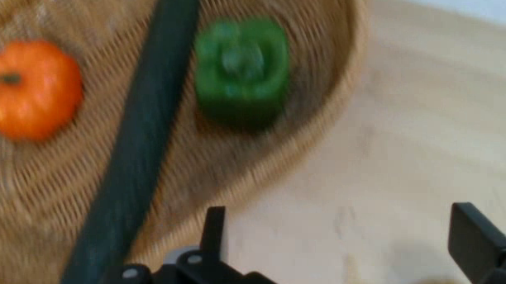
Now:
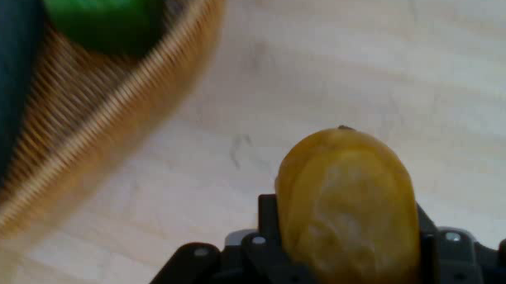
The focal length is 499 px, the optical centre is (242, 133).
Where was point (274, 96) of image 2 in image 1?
[381, 179]
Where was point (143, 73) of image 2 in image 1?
[278, 158]
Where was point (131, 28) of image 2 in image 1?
[260, 109]
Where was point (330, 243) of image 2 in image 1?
out of view
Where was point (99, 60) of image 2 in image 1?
[217, 128]
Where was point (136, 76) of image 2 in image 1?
[272, 159]
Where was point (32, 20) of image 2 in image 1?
[170, 91]
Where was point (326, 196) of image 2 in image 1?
out of view
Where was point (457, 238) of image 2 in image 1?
out of view
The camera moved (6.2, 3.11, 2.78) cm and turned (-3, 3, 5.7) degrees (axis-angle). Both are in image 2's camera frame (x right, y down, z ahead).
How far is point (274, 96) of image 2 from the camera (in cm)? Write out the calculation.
In image 1: (381, 179)
Lens distortion: small
With the camera's turn undone = (381, 179) rotated by (3, -3, -5.7) degrees = (355, 140)
Disparity in x = 355 − 274 = 81 px
Pixels from centre = 355 − 242 = 113 px
Depth = (focal length × move right − pixels from centre × move ahead) ÷ disparity = (499 × 6.2 − 113 × 2.78) ÷ 81 = (3093.8 − 314.14) ÷ 81 = 2779.66 ÷ 81 = 34.3 cm
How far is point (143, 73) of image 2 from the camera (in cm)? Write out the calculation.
In image 1: (278, 158)
Lens distortion: small
With the camera's turn undone = (278, 158) rotated by (3, -3, -5.7) degrees = (253, 129)
Disparity in x = 253 − 143 = 110 px
Pixels from centre = 253 − 242 = 11 px
Depth = (focal length × move right − pixels from centre × move ahead) ÷ disparity = (499 × 6.2 − 11 × 2.78) ÷ 110 = (3093.8 − 30.58) ÷ 110 = 3063.22 ÷ 110 = 27.8 cm
